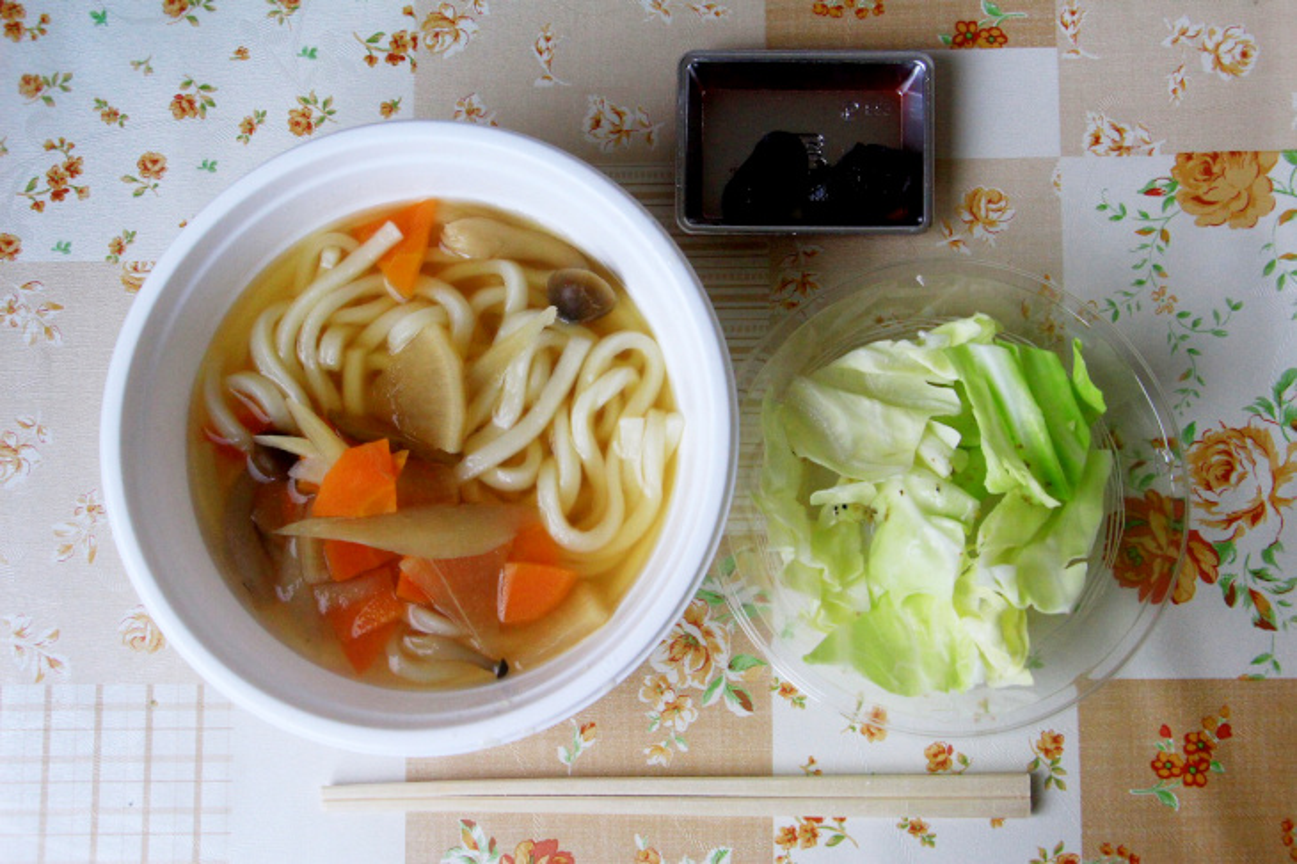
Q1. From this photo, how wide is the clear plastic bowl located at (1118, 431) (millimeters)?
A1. 136 millimeters

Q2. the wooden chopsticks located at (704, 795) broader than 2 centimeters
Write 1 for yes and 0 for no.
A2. 0

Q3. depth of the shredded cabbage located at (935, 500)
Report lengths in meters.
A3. 0.356 meters

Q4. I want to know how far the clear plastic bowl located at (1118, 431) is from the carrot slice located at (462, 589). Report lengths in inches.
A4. 7.9 inches

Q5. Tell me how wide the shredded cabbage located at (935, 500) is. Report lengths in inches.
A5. 3.8 inches

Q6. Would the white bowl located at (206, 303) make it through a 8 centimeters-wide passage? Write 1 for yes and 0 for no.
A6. 0

